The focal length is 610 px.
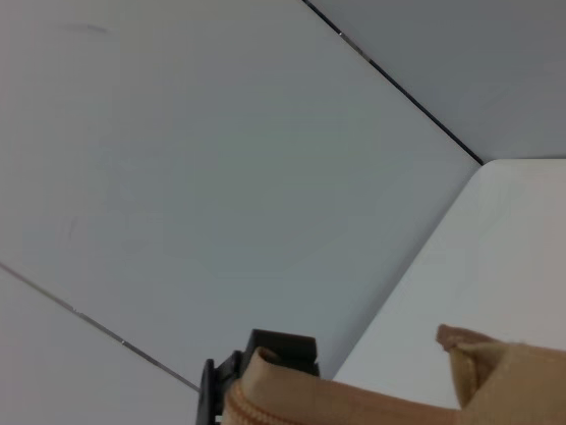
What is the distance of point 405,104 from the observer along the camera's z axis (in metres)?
0.71

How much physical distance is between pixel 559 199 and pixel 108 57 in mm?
453

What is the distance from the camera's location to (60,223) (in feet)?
2.03

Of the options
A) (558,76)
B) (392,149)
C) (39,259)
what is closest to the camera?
(558,76)

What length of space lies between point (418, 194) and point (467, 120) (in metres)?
0.10

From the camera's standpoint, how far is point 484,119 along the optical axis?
64.6 cm

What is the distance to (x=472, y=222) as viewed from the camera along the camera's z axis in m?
0.67

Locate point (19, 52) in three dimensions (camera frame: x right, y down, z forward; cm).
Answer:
(-24.9, -15.2, 58.9)

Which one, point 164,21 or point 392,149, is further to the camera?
point 392,149

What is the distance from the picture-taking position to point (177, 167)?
644 millimetres

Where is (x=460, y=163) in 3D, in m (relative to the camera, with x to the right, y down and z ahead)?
(0.212, -0.058, 0.735)

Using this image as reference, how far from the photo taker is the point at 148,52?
24.50 inches

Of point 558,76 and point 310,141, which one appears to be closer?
point 558,76

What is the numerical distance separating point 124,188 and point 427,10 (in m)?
0.34

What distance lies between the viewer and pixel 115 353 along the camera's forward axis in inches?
25.52

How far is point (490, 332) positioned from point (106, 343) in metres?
0.38

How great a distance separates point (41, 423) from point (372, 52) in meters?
0.52

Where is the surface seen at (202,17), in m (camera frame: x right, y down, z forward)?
(-0.083, -0.200, 0.634)

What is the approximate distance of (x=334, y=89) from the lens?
0.68 meters

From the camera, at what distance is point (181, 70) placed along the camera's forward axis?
2.081ft

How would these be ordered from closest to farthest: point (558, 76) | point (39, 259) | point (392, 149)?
point (558, 76)
point (39, 259)
point (392, 149)

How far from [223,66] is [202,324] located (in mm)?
276
